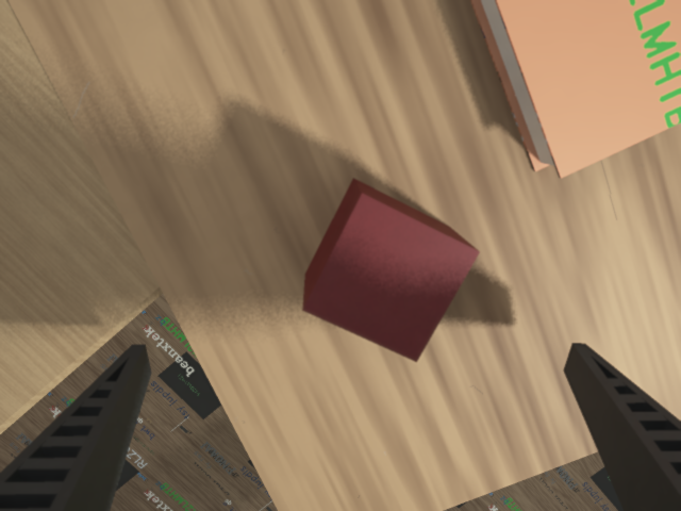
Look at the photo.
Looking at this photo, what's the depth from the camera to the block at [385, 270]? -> 11.7 centimetres
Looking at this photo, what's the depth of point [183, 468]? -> 102.7 centimetres
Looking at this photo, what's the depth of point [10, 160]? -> 13.7 centimetres
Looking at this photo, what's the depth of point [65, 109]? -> 13.4 centimetres
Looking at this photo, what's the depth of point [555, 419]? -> 16.1 centimetres
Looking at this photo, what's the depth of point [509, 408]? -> 15.9 centimetres
